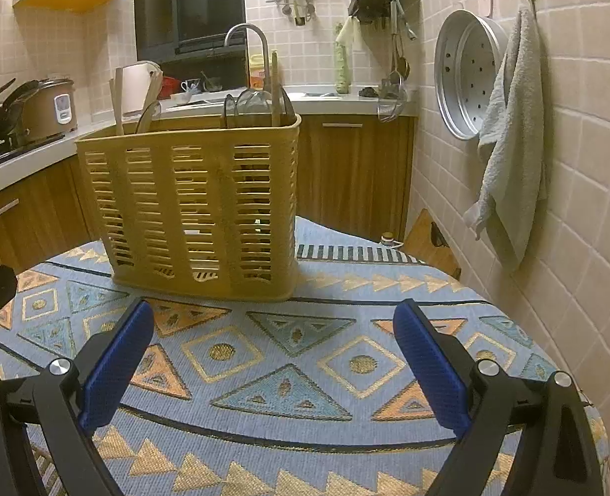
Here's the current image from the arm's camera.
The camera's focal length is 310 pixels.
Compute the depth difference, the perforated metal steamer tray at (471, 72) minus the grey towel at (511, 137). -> 7.1 in
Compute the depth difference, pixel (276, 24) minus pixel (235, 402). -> 43.7 in
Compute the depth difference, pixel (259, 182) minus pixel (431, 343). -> 4.9 in
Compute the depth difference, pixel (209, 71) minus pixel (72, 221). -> 30.3 in
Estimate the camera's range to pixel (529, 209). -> 14.4 in
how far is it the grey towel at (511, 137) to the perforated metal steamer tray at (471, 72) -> 11.8 in
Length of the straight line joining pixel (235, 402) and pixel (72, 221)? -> 32.5 in
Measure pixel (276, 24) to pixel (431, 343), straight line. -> 66.9 in
